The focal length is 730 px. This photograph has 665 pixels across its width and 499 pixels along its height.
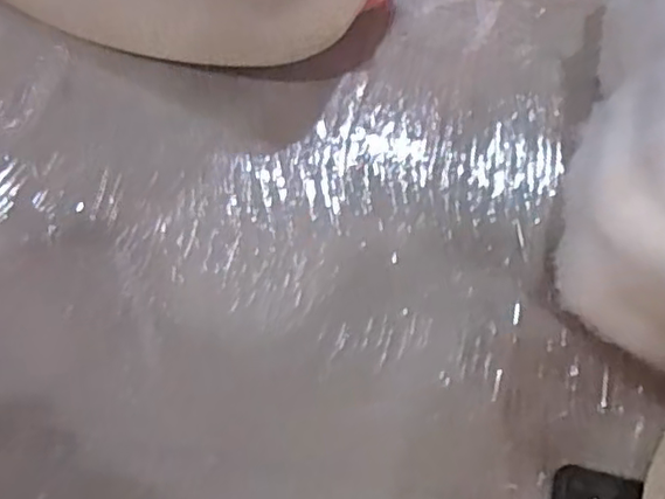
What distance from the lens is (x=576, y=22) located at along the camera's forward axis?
0.83m

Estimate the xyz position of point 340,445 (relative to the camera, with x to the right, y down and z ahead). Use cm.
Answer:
(0.5, 14.9, 56.3)

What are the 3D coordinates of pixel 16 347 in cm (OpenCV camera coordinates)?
(-25.3, 7.8, 57.3)

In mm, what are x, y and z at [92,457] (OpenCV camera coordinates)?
(-177, 153, 533)

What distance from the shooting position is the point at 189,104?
0.71m

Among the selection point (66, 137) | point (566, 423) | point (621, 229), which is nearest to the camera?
point (621, 229)

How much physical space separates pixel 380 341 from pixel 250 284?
119 millimetres

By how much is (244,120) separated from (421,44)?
221 millimetres

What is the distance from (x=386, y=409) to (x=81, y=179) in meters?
0.34

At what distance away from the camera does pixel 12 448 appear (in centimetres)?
53.4

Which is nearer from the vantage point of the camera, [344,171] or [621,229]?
[621,229]

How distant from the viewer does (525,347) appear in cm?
62.2

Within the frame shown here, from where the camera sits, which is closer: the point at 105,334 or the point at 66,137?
the point at 105,334

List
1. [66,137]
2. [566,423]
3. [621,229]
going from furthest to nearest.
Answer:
[66,137] > [566,423] > [621,229]

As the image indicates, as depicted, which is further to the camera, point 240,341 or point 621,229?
point 240,341

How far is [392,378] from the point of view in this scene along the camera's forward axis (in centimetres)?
59.8

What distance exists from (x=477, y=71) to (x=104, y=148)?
39.1 cm

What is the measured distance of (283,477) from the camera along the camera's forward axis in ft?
1.79

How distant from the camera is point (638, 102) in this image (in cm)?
54.5

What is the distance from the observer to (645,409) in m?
0.60

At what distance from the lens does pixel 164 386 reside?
0.57 metres

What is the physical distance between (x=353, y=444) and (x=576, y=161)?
12.20 inches

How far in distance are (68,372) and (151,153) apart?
0.22 meters
